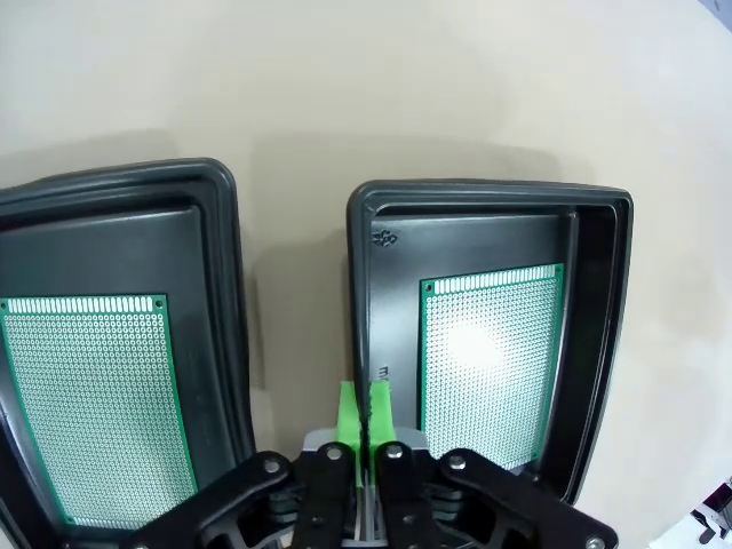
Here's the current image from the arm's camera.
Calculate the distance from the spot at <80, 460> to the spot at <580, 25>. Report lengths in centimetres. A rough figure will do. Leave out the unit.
33
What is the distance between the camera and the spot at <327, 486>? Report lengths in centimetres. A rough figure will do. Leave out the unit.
9
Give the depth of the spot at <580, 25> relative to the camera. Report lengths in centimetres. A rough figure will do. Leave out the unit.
17
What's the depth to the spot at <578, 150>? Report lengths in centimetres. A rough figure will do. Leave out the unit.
19
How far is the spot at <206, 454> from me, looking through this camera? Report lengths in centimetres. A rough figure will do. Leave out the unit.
16
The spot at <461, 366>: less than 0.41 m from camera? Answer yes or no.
yes
